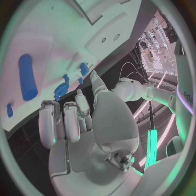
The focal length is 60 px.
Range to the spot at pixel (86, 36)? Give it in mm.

79 millimeters.

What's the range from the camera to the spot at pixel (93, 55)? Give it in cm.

15.2 centimeters.

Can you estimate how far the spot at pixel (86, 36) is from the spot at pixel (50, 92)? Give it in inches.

6.6 inches.

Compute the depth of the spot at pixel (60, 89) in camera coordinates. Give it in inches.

6.4 inches.

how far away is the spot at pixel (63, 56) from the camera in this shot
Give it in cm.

8.3 centimeters.

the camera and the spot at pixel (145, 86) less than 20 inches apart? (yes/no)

Yes.

